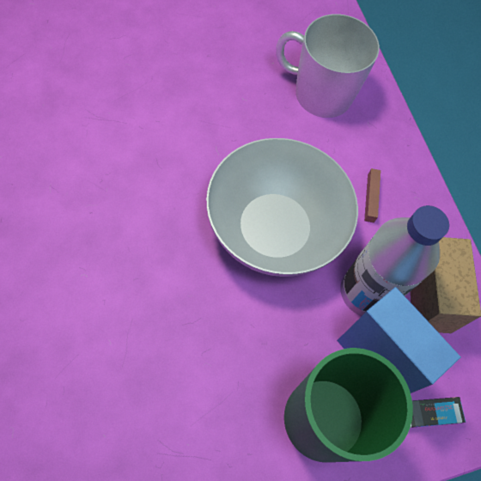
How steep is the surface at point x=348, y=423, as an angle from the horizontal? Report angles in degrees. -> 0 deg.
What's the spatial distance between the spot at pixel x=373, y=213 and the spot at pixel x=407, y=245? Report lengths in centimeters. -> 16.8 centimetres.
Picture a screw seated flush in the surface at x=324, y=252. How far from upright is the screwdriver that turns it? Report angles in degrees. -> 51 deg.
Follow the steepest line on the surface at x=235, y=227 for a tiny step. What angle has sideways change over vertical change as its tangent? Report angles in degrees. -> 52 deg.
